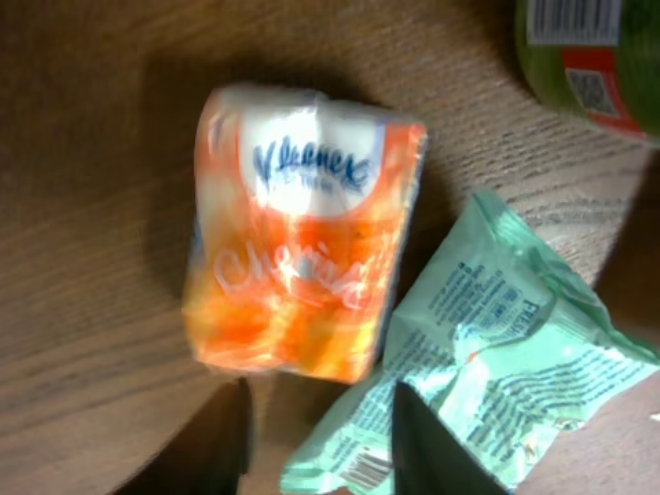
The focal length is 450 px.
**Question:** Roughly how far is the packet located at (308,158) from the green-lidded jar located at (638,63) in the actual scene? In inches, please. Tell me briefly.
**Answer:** I get 2.4 in.

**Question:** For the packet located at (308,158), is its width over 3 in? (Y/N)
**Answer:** N

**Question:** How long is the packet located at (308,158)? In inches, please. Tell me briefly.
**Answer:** close to 2.6 in

